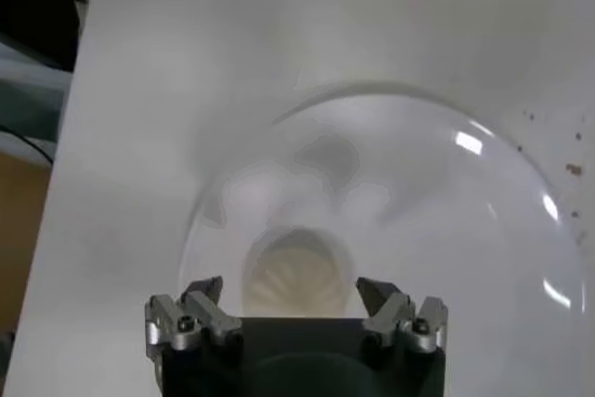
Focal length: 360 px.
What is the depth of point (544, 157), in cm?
31.5
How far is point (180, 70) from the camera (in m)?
0.309
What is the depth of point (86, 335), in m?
0.289
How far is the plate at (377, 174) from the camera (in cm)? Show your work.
Real span ≈ 31.9 cm
Opposite edges: (226, 166), (584, 304)
Span in pixels = √((584 - 226)² + (304 - 166)²) = 384 px
Depth = focal length × real span / span in pixels = 360 × 31.9 / 384 = 29.9 cm
